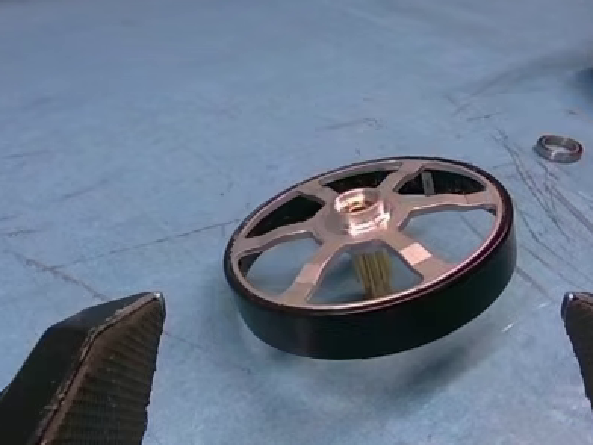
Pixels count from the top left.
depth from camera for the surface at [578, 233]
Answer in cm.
21.3 cm

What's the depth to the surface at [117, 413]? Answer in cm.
8.1 cm

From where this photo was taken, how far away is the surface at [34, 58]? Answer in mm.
342 mm

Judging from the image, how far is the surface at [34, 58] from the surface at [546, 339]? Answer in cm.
30.6 cm

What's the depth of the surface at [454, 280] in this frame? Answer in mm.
144 mm

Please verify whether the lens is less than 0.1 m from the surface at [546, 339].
no

